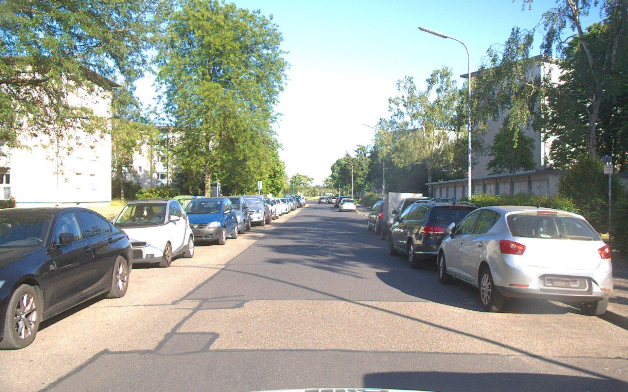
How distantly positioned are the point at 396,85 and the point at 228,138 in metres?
20.5

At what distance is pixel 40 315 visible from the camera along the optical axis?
5813mm

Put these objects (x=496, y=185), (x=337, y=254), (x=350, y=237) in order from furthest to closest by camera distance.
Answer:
(x=496, y=185) → (x=350, y=237) → (x=337, y=254)

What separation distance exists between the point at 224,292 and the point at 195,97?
4660cm

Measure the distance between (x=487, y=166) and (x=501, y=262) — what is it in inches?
1896

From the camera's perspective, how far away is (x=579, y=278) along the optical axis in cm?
691

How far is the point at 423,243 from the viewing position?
11.4m

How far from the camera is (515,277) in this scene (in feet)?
22.7

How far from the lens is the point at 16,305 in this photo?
549 cm

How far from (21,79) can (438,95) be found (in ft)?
134

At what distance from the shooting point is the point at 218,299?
8147 millimetres

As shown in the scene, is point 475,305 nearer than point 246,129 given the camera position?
Yes

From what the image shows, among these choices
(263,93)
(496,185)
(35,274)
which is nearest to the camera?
(35,274)

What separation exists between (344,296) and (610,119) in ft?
151

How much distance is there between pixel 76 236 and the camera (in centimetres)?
682

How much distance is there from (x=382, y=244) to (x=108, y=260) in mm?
11008

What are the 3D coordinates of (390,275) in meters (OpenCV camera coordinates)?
(1.43, 1.58, 10.55)

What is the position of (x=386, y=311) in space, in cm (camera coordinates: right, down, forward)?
(91, 153, 712)

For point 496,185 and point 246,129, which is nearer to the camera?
point 496,185

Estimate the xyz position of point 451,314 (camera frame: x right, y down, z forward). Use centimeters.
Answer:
(176, 155, 706)

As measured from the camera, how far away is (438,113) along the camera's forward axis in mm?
52809

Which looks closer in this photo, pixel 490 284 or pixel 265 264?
pixel 490 284

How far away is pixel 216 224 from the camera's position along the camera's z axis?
17.5 metres
